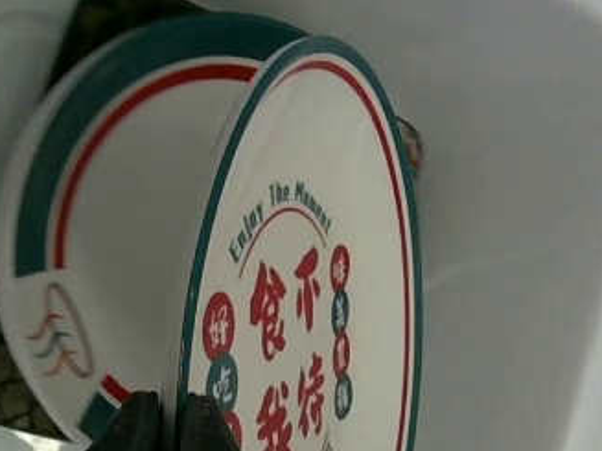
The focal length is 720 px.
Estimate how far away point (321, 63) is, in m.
0.193
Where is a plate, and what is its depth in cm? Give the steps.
Position in the image: (104, 192)
Edge pixels: (37, 396), (189, 15)
Size in the image = √((189 - 37)² + (396 - 15)²) = 410 px
Real size ≈ 15.0 cm
Distance from the camera = focal length · real size / size in the image = 720 · 15.0 / 410 = 26.3 cm
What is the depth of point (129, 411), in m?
0.132
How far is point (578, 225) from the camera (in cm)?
30.4
